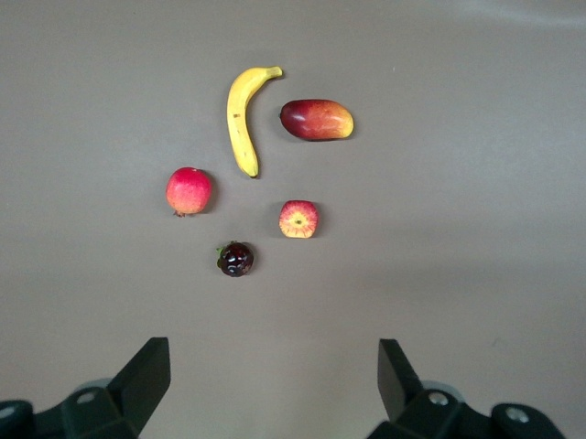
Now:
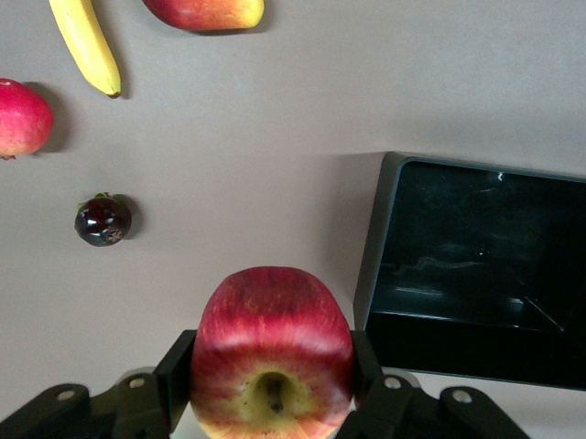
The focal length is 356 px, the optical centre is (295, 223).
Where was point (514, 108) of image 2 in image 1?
[511, 183]
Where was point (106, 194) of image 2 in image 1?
[236, 241]
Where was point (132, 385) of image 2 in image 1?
on the gripper
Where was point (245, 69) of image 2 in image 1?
[337, 161]
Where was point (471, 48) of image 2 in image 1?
[478, 148]
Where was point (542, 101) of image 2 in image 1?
[528, 178]
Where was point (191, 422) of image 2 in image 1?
[276, 437]
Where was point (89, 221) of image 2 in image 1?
[229, 259]
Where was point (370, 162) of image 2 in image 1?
[418, 219]
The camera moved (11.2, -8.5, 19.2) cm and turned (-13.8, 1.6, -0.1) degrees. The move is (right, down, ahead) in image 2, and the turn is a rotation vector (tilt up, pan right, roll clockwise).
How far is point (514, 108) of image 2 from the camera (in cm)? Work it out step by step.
Same point in image 1: (511, 183)
Lens distortion: small
Without the rotation = (511, 183) rotated by (13.8, -1.6, 0.1) degrees = (510, 94)
Parallax in y = 94 - 108 = -14 px
Pixels from centre = 94 - 223 = -129 px
Depth = (focal length × move down - pixels from centre × move ahead) / parallax = (356 × (-8.5) - (-129) × 19.2) / (-14) = (-3026 - (-2476.8)) / (-14) = -549.2 / (-14) = 39.2 cm
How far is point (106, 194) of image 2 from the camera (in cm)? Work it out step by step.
Same point in image 1: (236, 241)
Lens distortion: small
Without the rotation = (236, 241) rotated by (13.8, -1.6, 0.1) degrees = (225, 154)
Parallax in x = 225 - 106 = 119 px
Pixels from centre = 225 - 295 = -70 px
Depth = (focal length × move right - pixels from centre × move ahead) / parallax = (356 × 11.2 - (-70) × 19.2) / 119 = (3987.2 - (-1344)) / 119 = 5331.2 / 119 = 44.8 cm
